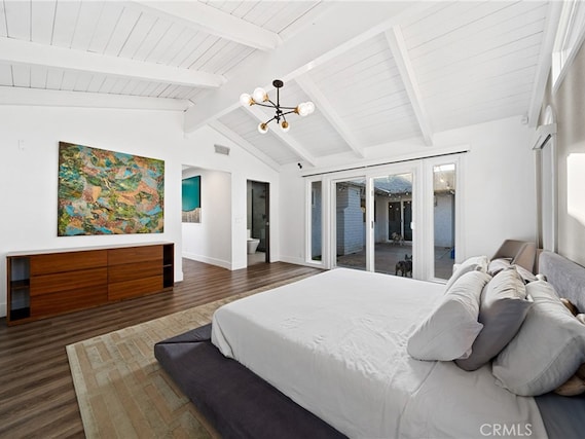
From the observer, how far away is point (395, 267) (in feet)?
15.2

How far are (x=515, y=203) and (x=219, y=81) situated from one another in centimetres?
459

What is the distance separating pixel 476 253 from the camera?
3.50 m

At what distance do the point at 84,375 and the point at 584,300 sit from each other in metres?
3.04

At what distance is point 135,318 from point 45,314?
1052 millimetres

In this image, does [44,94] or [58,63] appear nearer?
[58,63]

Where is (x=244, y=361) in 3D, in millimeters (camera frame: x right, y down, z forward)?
(-291, 879, 1489)

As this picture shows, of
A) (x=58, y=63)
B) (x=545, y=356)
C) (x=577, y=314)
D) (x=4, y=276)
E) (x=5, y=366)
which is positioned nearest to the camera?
(x=545, y=356)

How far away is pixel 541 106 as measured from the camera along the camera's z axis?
105 inches

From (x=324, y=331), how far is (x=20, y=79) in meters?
4.23

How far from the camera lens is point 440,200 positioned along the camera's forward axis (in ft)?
12.8

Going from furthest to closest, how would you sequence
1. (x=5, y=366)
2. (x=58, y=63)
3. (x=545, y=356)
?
(x=58, y=63) → (x=5, y=366) → (x=545, y=356)

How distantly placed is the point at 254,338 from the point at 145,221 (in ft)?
11.6

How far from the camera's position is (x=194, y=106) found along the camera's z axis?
427 cm

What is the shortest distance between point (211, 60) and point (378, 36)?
204cm

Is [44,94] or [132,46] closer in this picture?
[132,46]

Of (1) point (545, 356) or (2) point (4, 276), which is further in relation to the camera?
(2) point (4, 276)

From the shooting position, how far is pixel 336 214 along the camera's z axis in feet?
17.6

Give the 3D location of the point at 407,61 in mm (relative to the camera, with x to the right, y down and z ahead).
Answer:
(1324, -1803, 2641)

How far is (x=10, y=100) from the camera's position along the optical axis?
2993mm

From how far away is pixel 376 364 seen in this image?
1064 millimetres

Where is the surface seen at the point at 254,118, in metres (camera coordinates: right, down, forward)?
(-0.70, -1.93, 4.60)

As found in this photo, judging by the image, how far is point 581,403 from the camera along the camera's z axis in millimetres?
778
